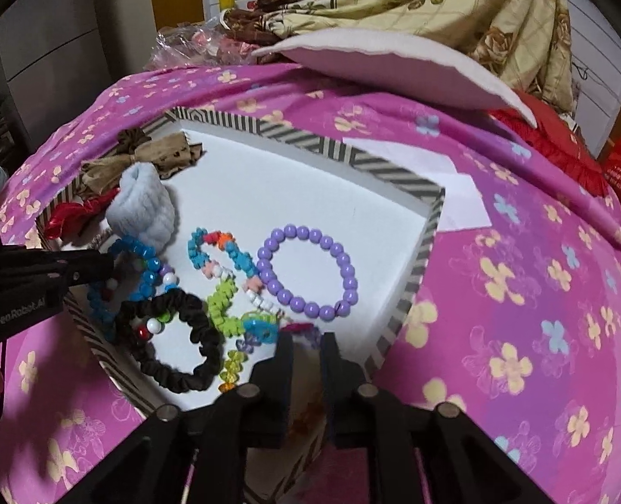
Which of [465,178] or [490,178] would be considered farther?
[490,178]

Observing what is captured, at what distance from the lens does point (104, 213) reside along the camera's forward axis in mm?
207

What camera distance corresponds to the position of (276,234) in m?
0.18

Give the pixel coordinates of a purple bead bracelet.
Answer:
(306,275)

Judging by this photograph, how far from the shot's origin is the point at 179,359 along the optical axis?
0.14 m

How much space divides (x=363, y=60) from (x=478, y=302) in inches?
13.28

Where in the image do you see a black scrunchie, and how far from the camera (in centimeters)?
[172, 344], 14.0 centimeters

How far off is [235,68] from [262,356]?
0.63m

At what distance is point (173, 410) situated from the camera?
6.1 centimetres

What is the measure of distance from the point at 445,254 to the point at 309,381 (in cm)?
14.1

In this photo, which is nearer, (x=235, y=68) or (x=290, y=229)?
(x=290, y=229)

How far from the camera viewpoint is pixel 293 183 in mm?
225

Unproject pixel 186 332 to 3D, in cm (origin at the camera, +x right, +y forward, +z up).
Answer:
(-7.7, 14.5, -4.9)

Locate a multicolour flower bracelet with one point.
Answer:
(228, 279)

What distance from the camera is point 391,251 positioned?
0.608 feet

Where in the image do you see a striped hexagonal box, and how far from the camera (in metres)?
(418,275), 0.137 metres

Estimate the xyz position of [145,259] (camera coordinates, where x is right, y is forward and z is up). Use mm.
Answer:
(-116, 159, -4)

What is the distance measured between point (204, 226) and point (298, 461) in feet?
0.57

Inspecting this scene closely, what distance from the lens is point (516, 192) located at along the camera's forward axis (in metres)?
0.26

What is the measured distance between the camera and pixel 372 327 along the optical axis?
151 mm

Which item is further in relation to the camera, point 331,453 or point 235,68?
point 235,68
